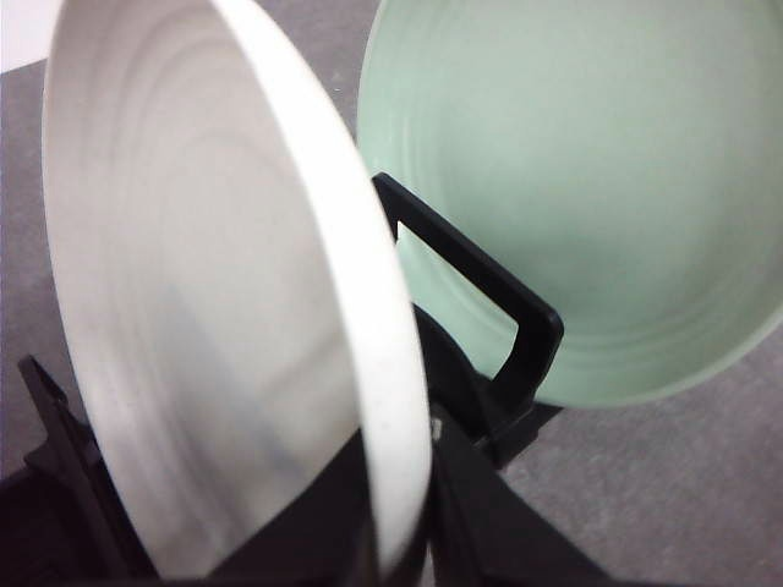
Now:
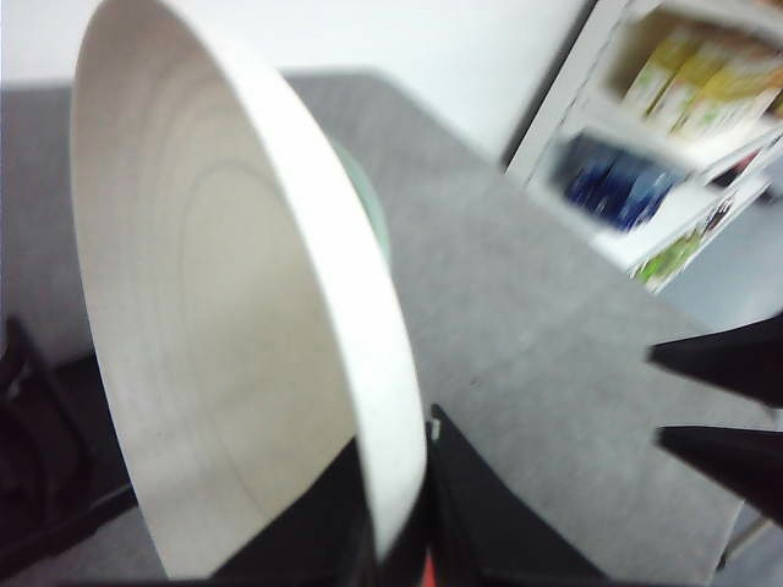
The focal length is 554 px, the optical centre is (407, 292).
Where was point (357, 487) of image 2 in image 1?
on the gripper
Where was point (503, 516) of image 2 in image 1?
on the gripper
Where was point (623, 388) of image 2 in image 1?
out of view
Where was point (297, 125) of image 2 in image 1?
moved
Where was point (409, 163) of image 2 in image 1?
out of view
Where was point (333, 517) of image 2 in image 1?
on the gripper
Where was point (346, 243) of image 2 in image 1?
moved
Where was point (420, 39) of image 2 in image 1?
out of view
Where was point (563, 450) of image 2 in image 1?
out of view
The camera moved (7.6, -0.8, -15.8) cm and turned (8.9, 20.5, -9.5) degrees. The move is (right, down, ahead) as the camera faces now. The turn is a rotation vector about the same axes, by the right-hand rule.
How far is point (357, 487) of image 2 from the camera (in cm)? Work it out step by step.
Same point in image 1: it moves with the camera, so can't triangulate
Estimated depth ≈ 9.0 cm
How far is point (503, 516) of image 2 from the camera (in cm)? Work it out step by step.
Same point in image 1: it moves with the camera, so can't triangulate
Estimated depth ≈ 8.2 cm
